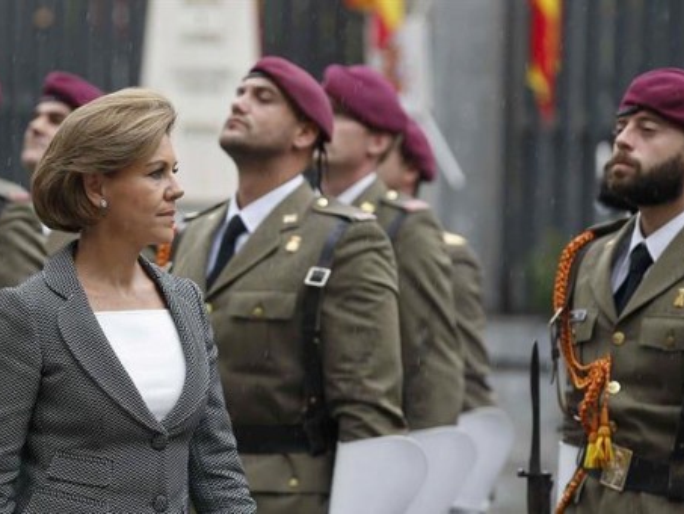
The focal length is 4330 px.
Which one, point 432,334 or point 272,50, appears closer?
point 432,334

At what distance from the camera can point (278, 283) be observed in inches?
448

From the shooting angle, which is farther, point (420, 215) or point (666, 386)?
point (420, 215)

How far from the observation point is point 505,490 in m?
22.3

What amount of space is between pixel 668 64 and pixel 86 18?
415cm

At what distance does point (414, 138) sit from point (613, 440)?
6.32m

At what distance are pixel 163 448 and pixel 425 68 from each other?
20.1m

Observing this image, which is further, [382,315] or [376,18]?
[376,18]

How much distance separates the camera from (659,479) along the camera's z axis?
1002cm

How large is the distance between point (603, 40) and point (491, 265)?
1.79 meters

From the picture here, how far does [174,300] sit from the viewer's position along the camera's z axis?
26.0 ft

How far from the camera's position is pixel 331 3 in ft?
95.6

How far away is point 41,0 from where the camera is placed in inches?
1162

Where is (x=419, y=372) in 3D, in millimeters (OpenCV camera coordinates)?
(238, 356, 13353)

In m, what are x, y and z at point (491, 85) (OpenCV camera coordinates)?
(0.99, -1.14, 28.74)

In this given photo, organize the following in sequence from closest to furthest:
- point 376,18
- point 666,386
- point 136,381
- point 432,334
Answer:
point 136,381 < point 666,386 < point 432,334 < point 376,18

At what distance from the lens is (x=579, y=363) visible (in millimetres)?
10609

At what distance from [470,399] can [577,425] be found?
5.20 metres

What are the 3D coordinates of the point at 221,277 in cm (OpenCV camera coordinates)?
(-32, 5, 1150)

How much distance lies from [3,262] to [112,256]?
14.1ft

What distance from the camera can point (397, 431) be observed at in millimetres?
11077

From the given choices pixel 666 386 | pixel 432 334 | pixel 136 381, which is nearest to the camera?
pixel 136 381

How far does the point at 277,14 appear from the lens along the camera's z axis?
29034 millimetres
